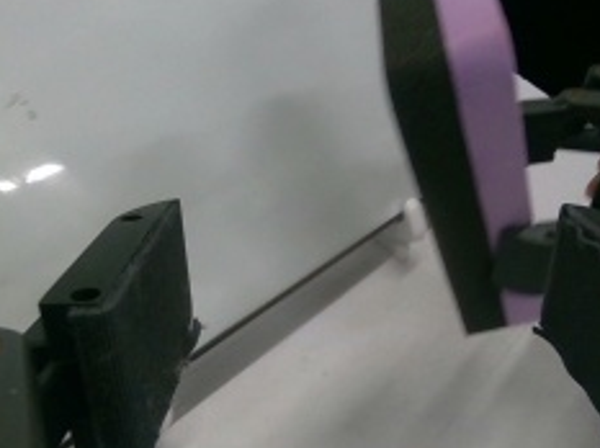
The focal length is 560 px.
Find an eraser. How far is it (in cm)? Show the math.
Location: (464, 153)
Edge pixels: (409, 163), (524, 147)
Size in the image = √((524 − 409)² + (163 − 147)²) = 116 px
True size ≈ 2.9 cm
Distance from the camera = focal length × true size / size in the image = 560 × 2.9 / 116 = 14.0 cm
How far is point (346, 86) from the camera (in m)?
0.252
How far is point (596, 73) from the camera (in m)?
0.208
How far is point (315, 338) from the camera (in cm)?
26.2
